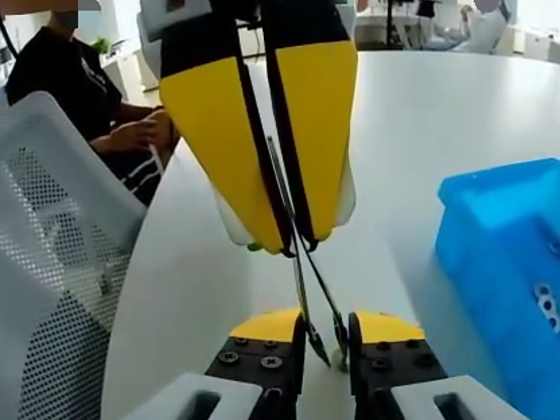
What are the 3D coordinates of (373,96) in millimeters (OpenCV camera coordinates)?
(134, -167, 377)

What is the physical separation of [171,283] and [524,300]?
0.660 feet

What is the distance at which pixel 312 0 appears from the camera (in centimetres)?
6.6

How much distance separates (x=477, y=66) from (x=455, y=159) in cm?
46.8

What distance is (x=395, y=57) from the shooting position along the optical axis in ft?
1.836

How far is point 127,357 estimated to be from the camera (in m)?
0.143

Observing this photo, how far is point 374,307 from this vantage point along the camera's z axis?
0.484 feet

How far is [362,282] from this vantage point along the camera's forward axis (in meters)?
0.163

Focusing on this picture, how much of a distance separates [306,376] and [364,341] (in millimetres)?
58

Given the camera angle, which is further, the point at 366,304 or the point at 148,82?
the point at 148,82

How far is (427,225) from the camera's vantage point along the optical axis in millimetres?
183

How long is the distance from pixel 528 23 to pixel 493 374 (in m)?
5.120

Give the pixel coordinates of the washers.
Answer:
[544,304]

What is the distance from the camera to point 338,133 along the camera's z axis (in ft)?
0.194

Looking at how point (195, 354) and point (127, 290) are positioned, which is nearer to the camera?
point (195, 354)

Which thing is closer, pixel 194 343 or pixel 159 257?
pixel 194 343

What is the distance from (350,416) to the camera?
0.346 feet

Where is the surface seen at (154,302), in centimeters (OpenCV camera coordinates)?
(-8.7, 6.3, 17.3)
